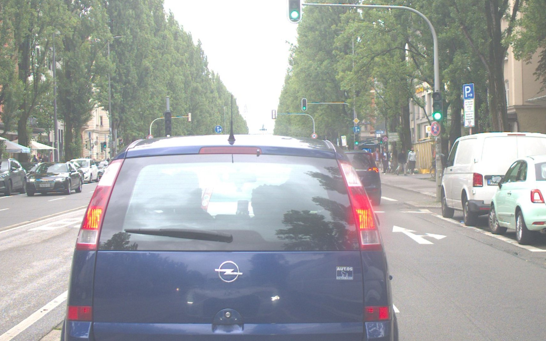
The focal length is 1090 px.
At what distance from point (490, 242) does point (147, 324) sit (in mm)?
14362

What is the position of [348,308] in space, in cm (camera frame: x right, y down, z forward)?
(34, 63, 496)

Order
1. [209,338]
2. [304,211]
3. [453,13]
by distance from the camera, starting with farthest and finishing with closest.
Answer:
1. [453,13]
2. [304,211]
3. [209,338]

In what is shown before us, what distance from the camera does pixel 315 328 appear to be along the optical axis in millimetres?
4941

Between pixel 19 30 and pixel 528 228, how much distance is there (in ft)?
160

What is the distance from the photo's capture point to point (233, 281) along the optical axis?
16.2 ft

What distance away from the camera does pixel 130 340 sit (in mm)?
4922

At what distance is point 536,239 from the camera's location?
17908mm

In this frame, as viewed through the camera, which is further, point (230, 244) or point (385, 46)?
point (385, 46)

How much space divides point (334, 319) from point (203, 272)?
63 centimetres

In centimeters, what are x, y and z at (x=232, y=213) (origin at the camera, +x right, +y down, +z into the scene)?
(-19, 20, 518)

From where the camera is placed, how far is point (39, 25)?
2701 inches

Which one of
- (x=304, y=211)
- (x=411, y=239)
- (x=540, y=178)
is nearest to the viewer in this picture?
(x=304, y=211)

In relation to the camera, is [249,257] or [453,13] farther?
[453,13]

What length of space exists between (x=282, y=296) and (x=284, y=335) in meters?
0.17

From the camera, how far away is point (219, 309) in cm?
491

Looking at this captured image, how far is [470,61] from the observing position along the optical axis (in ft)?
147

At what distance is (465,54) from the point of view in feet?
162

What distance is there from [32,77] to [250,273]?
72048 millimetres

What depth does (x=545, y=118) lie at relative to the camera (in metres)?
71.5

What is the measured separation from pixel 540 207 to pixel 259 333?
1360 centimetres

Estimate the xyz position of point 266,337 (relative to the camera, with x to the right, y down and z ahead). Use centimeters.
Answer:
(-3, 75, 492)
